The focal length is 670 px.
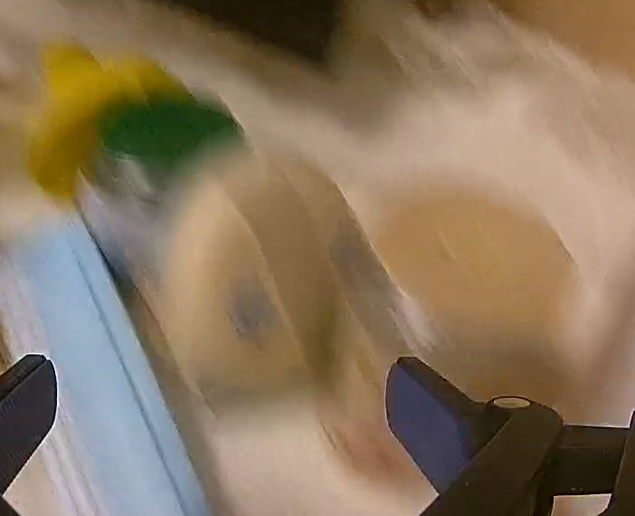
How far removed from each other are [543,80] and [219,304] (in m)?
0.226

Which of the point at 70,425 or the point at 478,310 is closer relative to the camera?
the point at 478,310

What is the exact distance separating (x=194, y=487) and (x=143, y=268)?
0.094 meters

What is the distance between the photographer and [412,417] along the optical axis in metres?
0.119

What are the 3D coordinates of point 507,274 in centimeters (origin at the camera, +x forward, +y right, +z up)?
(20.9, 6.0, -0.6)

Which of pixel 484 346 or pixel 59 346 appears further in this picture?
pixel 59 346

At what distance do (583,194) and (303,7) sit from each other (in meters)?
0.186

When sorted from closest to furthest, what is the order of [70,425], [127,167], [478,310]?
[478,310]
[70,425]
[127,167]

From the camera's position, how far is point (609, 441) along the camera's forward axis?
9.1 centimetres

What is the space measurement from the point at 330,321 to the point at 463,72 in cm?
17.9

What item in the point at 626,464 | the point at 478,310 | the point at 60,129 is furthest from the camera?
the point at 60,129

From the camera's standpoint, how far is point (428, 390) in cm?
11.5

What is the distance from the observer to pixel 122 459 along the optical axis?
0.729ft

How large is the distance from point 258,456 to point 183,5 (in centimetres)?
25.4

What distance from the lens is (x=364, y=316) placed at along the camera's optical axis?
219mm

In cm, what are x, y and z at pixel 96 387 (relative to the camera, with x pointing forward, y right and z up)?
(23.7, -8.0, -4.8)

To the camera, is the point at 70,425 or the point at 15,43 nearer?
the point at 70,425

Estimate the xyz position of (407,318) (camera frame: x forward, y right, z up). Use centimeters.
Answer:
(20.3, 2.7, -1.8)

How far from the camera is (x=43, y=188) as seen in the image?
1.065ft

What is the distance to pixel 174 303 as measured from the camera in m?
0.234

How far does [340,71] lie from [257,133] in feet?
0.208

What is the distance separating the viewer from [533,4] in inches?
15.46

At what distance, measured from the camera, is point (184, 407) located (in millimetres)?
268
